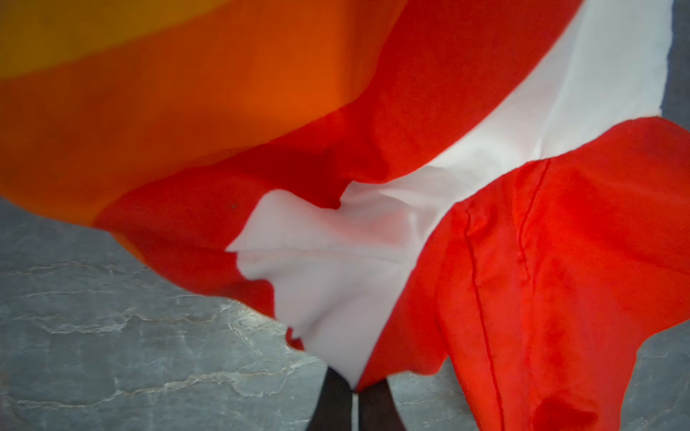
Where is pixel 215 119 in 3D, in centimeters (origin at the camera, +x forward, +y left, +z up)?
(11.8, 6.5, 4.2)

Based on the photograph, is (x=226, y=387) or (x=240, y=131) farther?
(x=226, y=387)

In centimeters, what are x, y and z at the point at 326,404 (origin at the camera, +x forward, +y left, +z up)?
(6.5, 0.6, -4.8)

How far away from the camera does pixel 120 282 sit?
0.417ft

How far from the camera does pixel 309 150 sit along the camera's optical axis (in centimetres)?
12.3

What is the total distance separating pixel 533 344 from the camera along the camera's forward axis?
17.6cm

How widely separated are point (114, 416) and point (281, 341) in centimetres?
9.5

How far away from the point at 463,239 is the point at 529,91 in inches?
2.71

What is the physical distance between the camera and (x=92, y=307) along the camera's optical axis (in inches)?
4.95

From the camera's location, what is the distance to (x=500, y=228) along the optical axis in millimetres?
132

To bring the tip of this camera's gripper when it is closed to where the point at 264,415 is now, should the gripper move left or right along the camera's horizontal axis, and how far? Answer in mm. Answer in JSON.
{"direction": "left", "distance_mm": 52}

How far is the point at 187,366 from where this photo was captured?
0.139 m

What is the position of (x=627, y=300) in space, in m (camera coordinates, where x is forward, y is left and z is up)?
(0.169, -0.195, -0.057)

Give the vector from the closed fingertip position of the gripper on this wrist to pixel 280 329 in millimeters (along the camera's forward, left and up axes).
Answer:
(53, 41, -15)

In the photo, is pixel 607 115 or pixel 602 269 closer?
pixel 607 115

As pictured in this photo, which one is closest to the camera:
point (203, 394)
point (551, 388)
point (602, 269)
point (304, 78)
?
point (304, 78)

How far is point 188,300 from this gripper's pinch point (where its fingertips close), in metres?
0.098

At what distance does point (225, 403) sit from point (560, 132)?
22.7 cm

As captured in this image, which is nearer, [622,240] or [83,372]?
[83,372]

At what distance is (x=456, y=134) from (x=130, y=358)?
0.198 m

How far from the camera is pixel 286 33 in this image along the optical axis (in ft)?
0.365

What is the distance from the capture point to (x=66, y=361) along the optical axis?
12.6 centimetres

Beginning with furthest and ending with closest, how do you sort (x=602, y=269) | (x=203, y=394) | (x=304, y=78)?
(x=602, y=269), (x=203, y=394), (x=304, y=78)

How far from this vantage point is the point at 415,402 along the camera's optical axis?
6.84 inches

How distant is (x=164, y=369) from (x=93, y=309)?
0.155ft

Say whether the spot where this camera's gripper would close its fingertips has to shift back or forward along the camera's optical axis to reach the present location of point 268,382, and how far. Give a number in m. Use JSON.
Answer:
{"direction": "forward", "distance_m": 0.055}

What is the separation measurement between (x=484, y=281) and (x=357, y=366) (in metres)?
0.093
